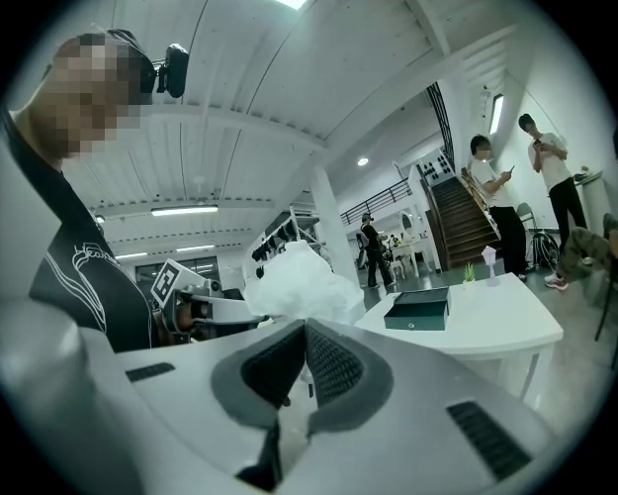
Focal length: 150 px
distance camera the spot at column 327, row 138 ~1.90 meters
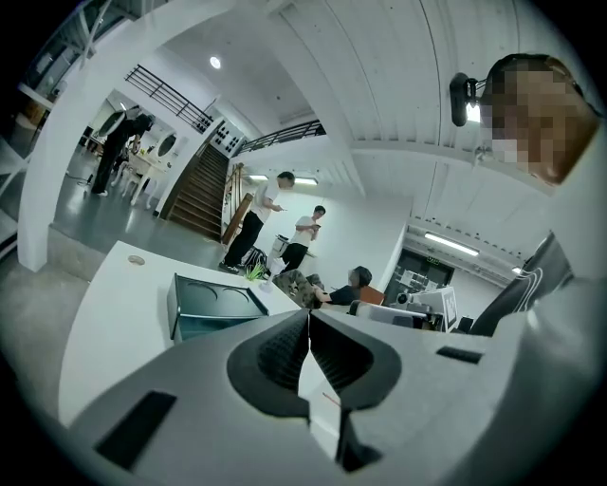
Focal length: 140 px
distance camera the spot at column 404, row 209 ~2.34 meters
